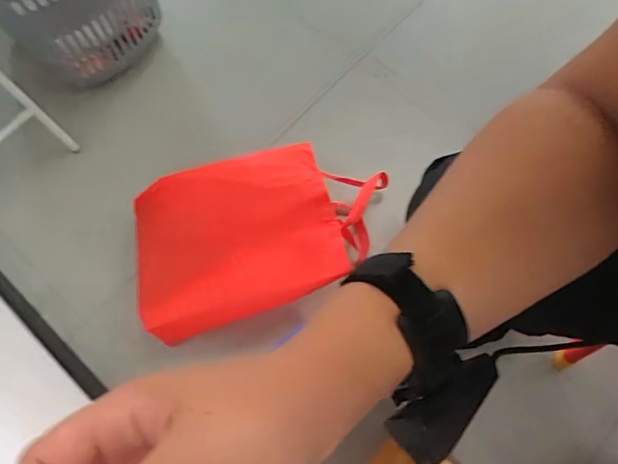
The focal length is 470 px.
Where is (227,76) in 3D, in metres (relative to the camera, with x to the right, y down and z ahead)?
(-0.218, -0.418, 1.274)

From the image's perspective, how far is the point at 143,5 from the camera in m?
1.081

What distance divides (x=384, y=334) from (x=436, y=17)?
1.263 meters

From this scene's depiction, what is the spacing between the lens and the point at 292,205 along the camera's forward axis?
85.2cm

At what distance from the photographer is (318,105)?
1.068 m

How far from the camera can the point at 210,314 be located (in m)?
0.789

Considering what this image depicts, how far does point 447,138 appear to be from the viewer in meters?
1.218

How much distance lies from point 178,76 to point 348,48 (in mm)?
538

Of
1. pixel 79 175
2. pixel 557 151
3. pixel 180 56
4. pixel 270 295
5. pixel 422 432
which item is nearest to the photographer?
pixel 422 432

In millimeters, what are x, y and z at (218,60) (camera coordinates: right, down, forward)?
(-235, -444, 1226)

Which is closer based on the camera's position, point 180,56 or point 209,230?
point 209,230

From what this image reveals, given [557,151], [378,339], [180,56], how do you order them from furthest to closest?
[180,56]
[557,151]
[378,339]

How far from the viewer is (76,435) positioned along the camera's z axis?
0.200 meters

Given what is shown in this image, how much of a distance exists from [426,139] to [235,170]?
1.789 feet

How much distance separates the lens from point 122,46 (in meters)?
1.032

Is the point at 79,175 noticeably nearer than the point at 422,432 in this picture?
No

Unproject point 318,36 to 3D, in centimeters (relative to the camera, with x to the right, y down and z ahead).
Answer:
(2.7, -52.9, 128.0)

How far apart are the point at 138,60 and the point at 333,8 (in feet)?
1.849

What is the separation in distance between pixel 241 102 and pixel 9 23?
2.013 feet

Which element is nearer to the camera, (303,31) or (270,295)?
(270,295)

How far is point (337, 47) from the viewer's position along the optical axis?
1356 millimetres

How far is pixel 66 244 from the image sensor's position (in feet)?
3.186

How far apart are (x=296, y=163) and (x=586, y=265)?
640 mm
